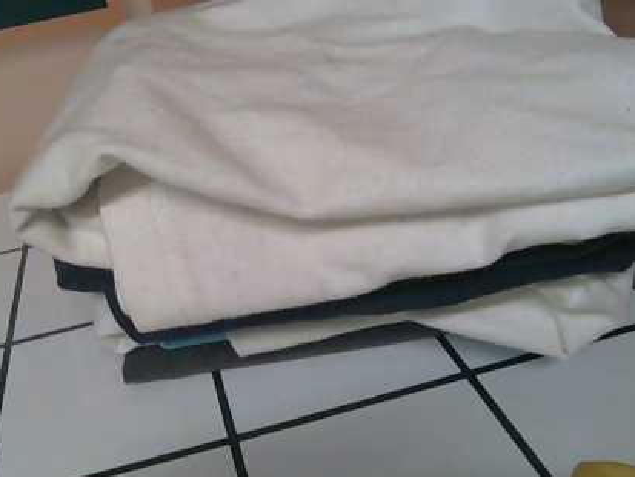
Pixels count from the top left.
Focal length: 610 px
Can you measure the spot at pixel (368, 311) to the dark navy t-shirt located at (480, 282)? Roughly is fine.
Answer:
About 36 millimetres
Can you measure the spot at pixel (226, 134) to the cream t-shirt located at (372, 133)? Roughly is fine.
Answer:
About 45 millimetres
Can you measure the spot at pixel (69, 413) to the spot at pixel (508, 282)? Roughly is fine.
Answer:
About 185 millimetres
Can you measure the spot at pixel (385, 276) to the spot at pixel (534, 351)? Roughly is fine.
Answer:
About 84 millimetres
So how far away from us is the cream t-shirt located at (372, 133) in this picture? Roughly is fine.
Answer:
About 191 millimetres
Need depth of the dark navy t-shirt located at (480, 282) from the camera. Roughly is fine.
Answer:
About 197 millimetres
